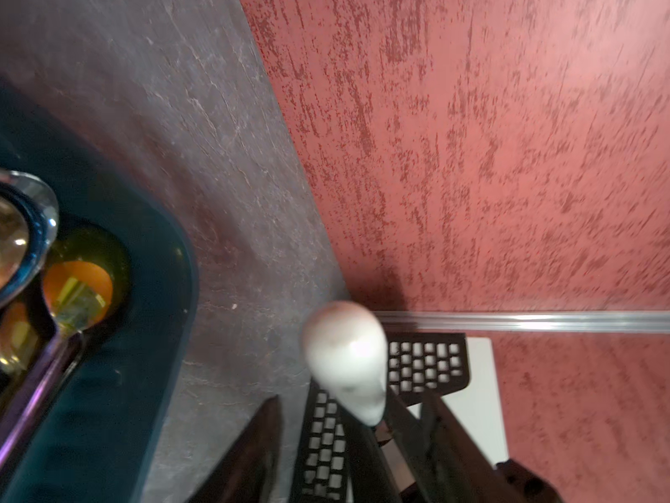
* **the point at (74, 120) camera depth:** 18.2 centimetres
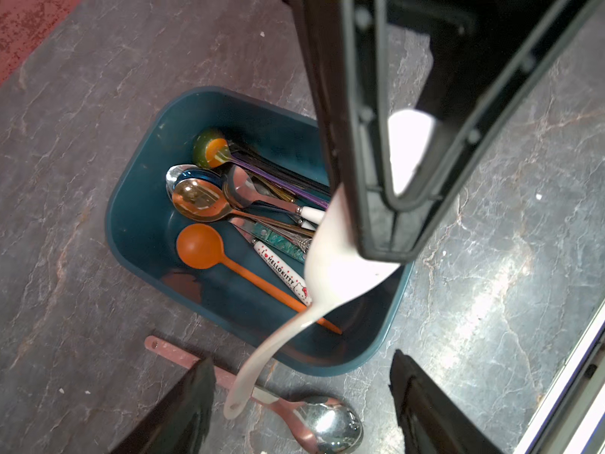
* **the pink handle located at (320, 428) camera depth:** 20.7 centimetres
